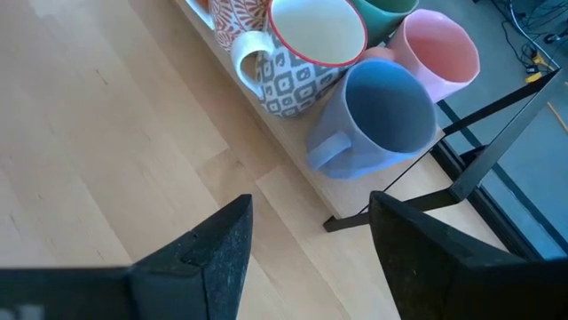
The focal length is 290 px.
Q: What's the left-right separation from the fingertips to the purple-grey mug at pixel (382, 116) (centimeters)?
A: 8.2 centimetres to the right
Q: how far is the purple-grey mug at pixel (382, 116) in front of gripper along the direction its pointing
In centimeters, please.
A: ~18.1 centimetres
